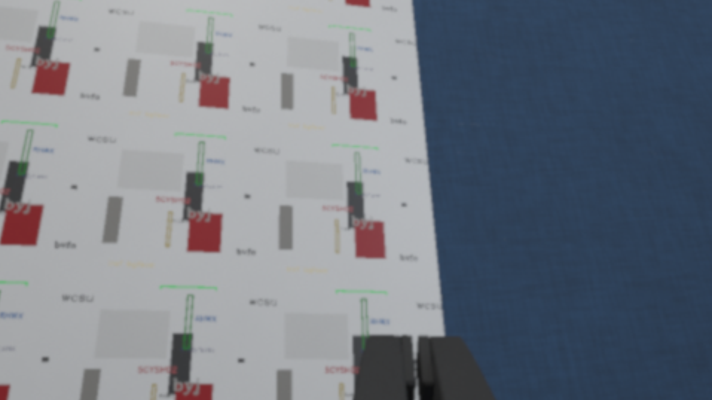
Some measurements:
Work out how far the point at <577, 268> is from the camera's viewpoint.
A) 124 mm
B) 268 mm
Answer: B
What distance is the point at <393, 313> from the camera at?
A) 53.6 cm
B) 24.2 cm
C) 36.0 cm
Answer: B
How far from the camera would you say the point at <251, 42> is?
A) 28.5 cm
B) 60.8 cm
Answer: A
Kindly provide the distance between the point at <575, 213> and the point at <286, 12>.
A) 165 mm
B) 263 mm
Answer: A
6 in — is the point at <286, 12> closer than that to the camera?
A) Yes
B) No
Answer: B
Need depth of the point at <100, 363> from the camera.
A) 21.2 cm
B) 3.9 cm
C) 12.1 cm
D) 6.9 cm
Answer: A
